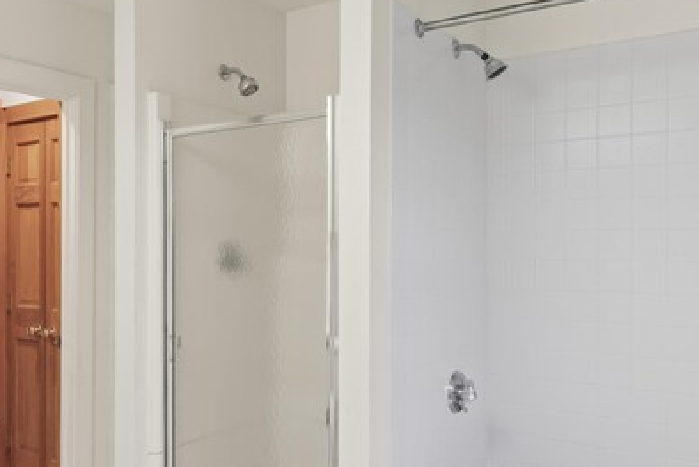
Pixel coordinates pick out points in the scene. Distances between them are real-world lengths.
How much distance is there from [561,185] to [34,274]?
264 cm

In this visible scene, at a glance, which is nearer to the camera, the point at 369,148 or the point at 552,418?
the point at 369,148

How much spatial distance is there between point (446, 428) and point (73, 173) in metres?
1.97

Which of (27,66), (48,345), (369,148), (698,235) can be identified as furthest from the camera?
(48,345)

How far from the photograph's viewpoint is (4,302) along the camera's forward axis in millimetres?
3641

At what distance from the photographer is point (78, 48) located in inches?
122

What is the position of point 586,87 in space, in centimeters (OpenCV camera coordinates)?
(83, -51, 255)

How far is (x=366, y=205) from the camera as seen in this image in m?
1.92

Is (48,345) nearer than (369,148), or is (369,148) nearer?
(369,148)

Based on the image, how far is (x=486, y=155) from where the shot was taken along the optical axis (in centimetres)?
272

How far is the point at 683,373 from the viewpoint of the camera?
2.37m

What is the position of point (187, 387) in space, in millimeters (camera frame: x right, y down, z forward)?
(-611, 580, 2508)

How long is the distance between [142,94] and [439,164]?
1095mm

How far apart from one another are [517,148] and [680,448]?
1177 millimetres

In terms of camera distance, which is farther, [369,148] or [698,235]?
[698,235]

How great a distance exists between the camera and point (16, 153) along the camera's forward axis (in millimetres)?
3626

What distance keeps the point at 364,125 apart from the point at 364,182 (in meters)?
0.16

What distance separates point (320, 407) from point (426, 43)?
48.3 inches

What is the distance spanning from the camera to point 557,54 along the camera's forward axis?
2603mm

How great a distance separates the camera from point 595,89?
2533mm

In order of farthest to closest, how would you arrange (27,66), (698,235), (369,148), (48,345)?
(48,345)
(27,66)
(698,235)
(369,148)

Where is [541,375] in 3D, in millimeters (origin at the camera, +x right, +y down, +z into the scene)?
(707, 529, 2593)

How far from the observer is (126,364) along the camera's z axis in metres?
2.45
